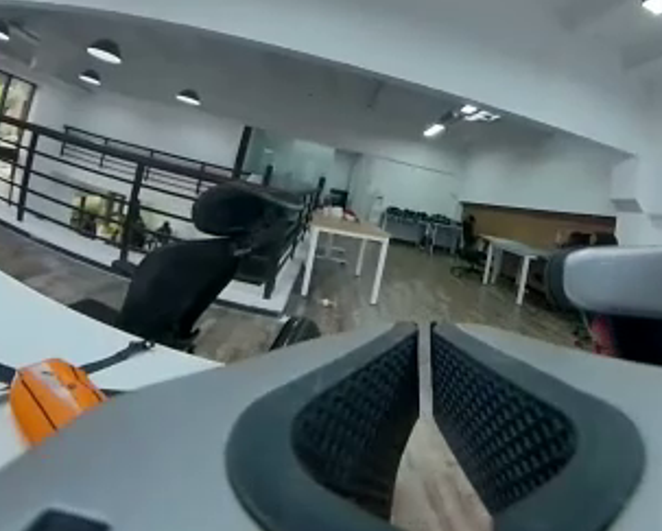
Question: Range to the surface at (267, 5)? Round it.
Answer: roughly 2.27 m

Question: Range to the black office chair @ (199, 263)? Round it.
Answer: roughly 0.75 m

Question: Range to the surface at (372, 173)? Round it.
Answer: roughly 5.29 m

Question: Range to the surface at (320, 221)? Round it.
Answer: roughly 3.52 m

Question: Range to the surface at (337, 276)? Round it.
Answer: roughly 4.31 m

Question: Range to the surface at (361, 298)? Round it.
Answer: roughly 3.64 m

